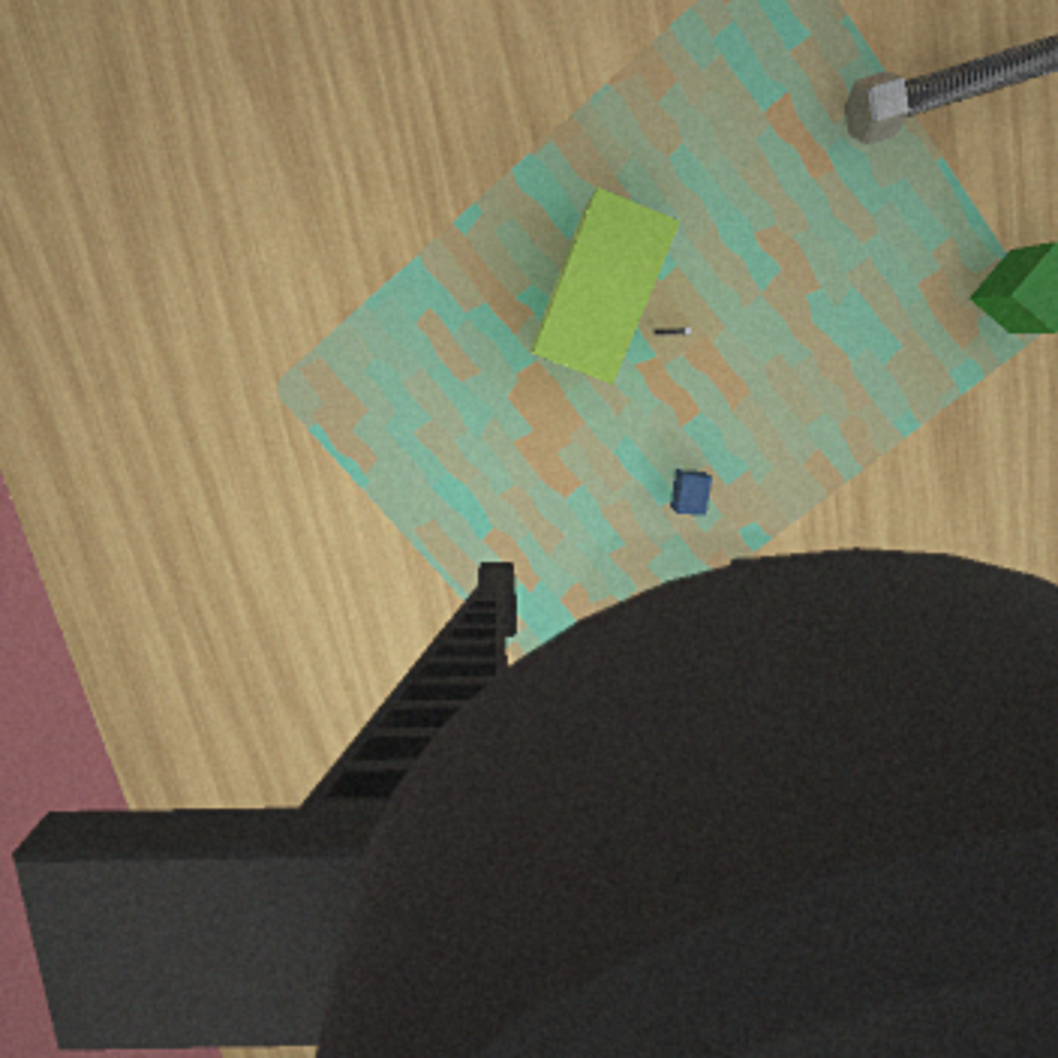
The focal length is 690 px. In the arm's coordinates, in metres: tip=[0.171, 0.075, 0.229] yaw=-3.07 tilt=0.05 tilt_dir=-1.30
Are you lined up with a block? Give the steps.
Block: at (602, 284)
Where the gripper would land: (539, 412)
Offset right in the image: about 0.032 m
Offset up in the image: about 0.077 m
Image right, in the arm's axes = (cos(yaw), sin(yaw)) = (cos(-3.07), sin(-3.07)) = (-0.997, -0.072)
Image up, in the arm's axes = (-sin(yaw), cos(yaw)) = (0.072, -0.997)
Move = offset right * image right + offset up * image up = 0.032 * (-0.997, -0.072) + 0.077 * (0.072, -0.997) = (-0.026, -0.079) m
Goal = tip + move = (0.171, 0.075) + (-0.026, -0.079) = (0.145, -0.004) m
Distance to move = sqrt((-0.026)^2 + (-0.079)^2) = 0.083 m
Lined up (within 0.02 m)? 0.083 >= 0.02, so no
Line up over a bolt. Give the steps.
Bolt: at (894, 97)
Where the gripper would land: (539, 412)
Offset right in the image: about 0.197 m
Offset up in the image: about 0.177 m
Image right, in the arm's axes = (cos(yaw), sin(yaw)) = (cos(-3.07), sin(-3.07)) = (-0.997, -0.072)
Image up, in the arm's axes = (-sin(yaw), cos(yaw)) = (0.072, -0.997)
Move = offset right * image right + offset up * image up = 0.197 * (-0.997, -0.072) + 0.177 * (0.072, -0.997) = (-0.184, -0.191) m
Goal = tip + move = (0.171, 0.075) + (-0.184, -0.191) = (-0.013, -0.116) m
Distance to move = sqrt((-0.184)^2 + (-0.191)^2) = 0.265 m
Lined up before moving (within 0.02 m)? 0.265 >= 0.02, so no
